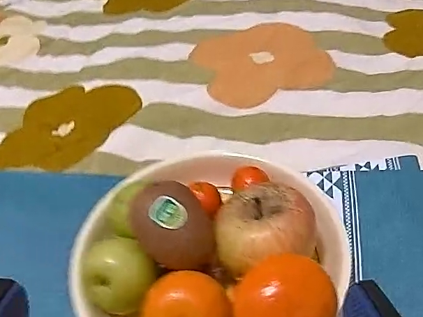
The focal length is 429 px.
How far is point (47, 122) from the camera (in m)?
0.81
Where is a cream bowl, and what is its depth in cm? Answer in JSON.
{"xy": [337, 253], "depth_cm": 28.3}
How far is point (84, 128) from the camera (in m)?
0.77
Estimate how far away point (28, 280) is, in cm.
34.4
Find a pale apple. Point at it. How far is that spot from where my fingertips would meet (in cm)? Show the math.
Where the fingertips would meet: pixel (185, 288), depth ≈ 12.9 cm
Pale apple: pixel (266, 228), depth ≈ 26.3 cm
Ahead = object depth − fingertip depth = 26.3 − 12.9 = 13.4 cm
Right of the fingertips ≈ 5.2 cm
Down from the fingertips ≈ 0.0 cm
Straight-line distance = √(ahead² + right² + down²) = √(13.4² + 5.2² + 0.0²) = 14.4 cm
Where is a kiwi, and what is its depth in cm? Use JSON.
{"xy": [172, 225], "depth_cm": 27.0}
